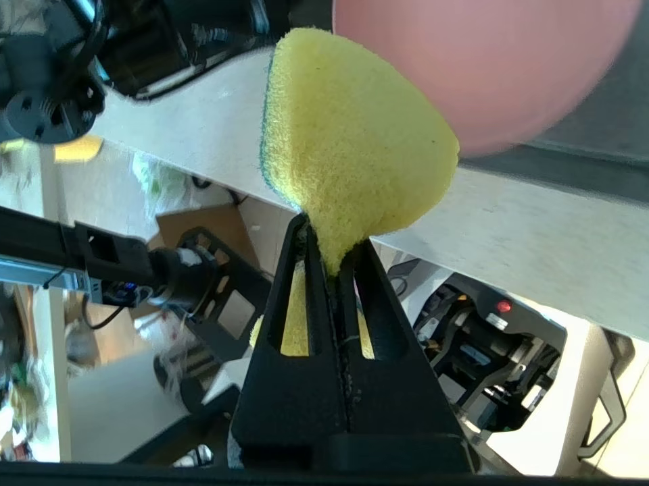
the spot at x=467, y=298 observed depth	115.0 cm.
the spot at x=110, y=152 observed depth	244.8 cm.
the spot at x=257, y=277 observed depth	63.0 cm.
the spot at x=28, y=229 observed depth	42.5 cm.
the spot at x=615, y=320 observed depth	36.3 cm.
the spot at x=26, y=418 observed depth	136.8 cm.
